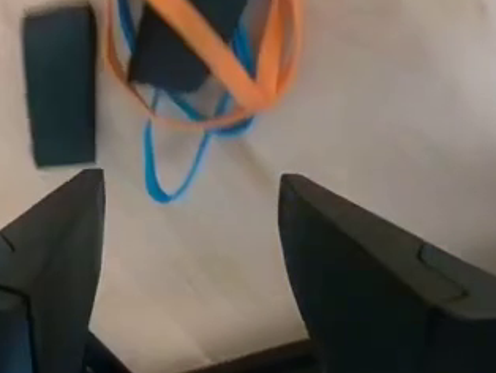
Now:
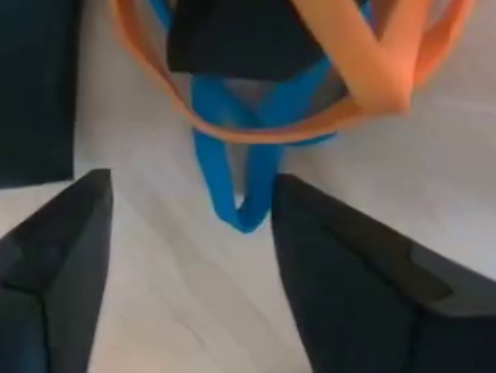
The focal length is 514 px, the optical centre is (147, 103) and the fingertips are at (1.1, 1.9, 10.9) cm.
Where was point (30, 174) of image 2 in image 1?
[71, 158]
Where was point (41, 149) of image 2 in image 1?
[77, 142]
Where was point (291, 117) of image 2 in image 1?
[211, 115]
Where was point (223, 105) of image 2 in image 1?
[180, 111]
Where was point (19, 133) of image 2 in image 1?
[64, 133]
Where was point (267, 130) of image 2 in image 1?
[200, 122]
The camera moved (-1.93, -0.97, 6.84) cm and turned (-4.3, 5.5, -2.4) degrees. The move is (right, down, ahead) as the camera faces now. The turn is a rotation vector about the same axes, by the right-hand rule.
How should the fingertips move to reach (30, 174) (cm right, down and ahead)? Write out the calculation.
Same point in image 1: (71, 158)
Lens distortion: small
Without the rotation = (71, 158) rotated by (4.3, -5.5, 2.4) degrees = (19, 116)
Parallax in y = 116 - 174 = -58 px
Pixels from centre = 116 - 103 = 13 px
Depth = (focal length * move down - pixels from centre * move ahead) / parallax = (514 * (-0.97) - 13 * 6.84) / (-58) = (-498.58 - 88.92) / (-58) = -587.5 / (-58) = 10.1 cm
Right of the camera = (x - centre x) * depth / focal length = (30 - 147) * 10.1 / 514 = -2.3 cm
Down from the camera = (y - centre y) * depth / focal length = (174 - 103) * 10.1 / 514 = 1.4 cm
Offset = (right, down, depth) - fingertips = (-2.3, 1.4, 10.1) - (1.1, 1.9, 10.9) = (-3.4, -0.5, -0.8) cm
Between the fingers? maybe
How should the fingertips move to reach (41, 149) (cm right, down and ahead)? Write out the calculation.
Same point in image 1: (77, 142)
Lens distortion: small
Without the rotation = (77, 142) rotated by (4.3, -5.5, 2.4) degrees = (25, 100)
Parallax in y = 100 - 149 = -49 px
Pixels from centre = 100 - 103 = -3 px
Depth = (focal length * move down - pixels from centre * move ahead) / parallax = (514 * (-0.97) - (-3) * 6.84) / (-49) = (-498.58 - (-20.52)) / (-49) = -478.06 / (-49) = 9.8 cm
Right of the camera = (x - centre x) * depth / focal length = (41 - 147) * 9.8 / 514 = -2.0 cm
Down from the camera = (y - centre y) * depth / focal length = (149 - 103) * 9.8 / 514 = 0.9 cm
Offset = (right, down, depth) - fingertips = (-2.0, 0.9, 9.8) - (1.1, 1.9, 10.9) = (-3.1, -1.0, -1.1) cm
Between the fingers? maybe
